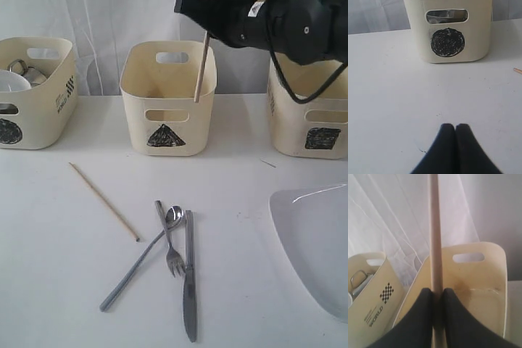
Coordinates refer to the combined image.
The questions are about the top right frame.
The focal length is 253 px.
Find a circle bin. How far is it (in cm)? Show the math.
Position in the image: (450, 14)
Edge pixels: (408, 17), (491, 13)
Size in pixels = sqrt((491 - 408)^2 + (17 - 13)^2) = 83 px
True size: about 15.6 cm
Depth = focal length * true size / size in pixels = 253 * 15.6 / 83 = 47.6 cm
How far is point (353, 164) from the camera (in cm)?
32.6
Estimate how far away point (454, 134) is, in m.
0.103
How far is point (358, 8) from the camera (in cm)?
75.4
